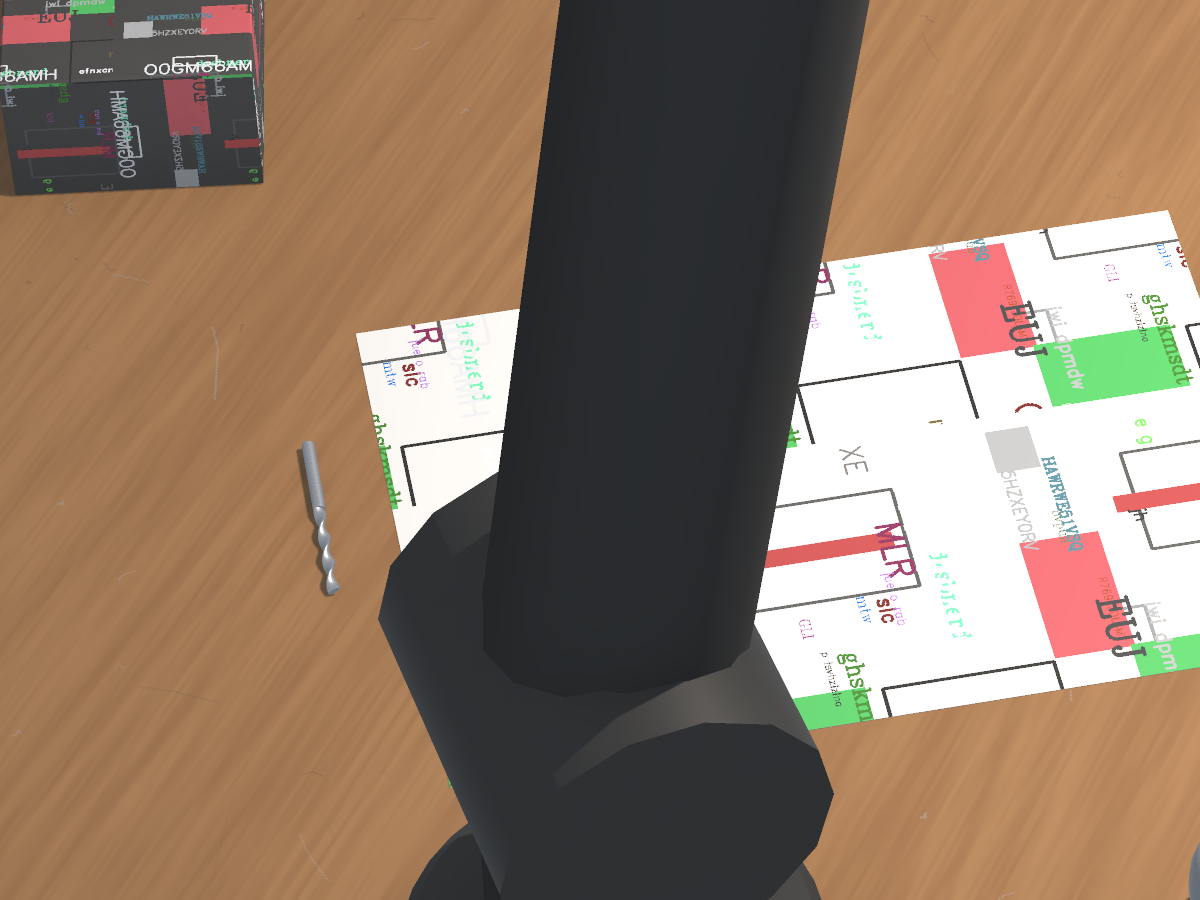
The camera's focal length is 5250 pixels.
(1) Length of the straight line joining the spot at x=370, y=332 and the spot at x=637, y=229? In m, please.
Solution: ~0.50 meters.
(2) Length of the straight line joining the spot at x=917, y=531 and the spot at x=978, y=663? In m, please.
Solution: ~0.06 meters.
(3) Length of the straight line joining the spot at x=1019, y=403 and the spot at x=1095, y=593? In m, please.
Solution: ~0.09 meters.
(4) How far does the camera sit from the spot at x=637, y=229? In m, please.
Solution: ~1.37 meters.
(5) what depth is the spot at x=370, y=332 at
In m, please.
Solution: ~1.87 meters.
